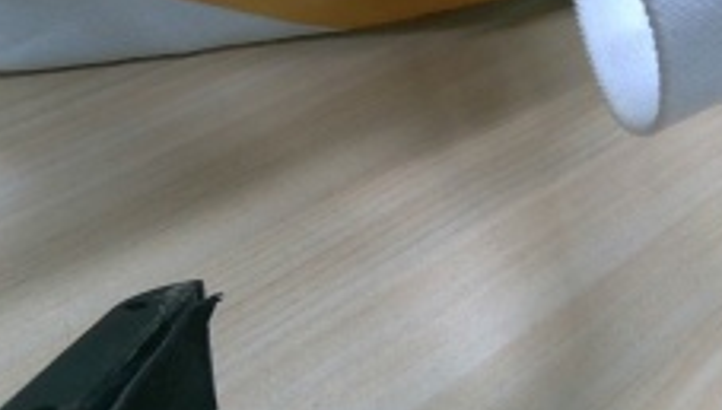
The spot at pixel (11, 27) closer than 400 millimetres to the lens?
Yep.
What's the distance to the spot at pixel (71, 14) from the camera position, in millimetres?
169
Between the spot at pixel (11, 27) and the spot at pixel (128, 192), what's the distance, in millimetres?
48
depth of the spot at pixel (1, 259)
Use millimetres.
154
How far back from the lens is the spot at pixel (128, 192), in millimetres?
165
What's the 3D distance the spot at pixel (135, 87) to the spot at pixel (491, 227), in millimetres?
97
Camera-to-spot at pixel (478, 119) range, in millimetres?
179
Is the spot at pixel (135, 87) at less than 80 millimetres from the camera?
Nope.
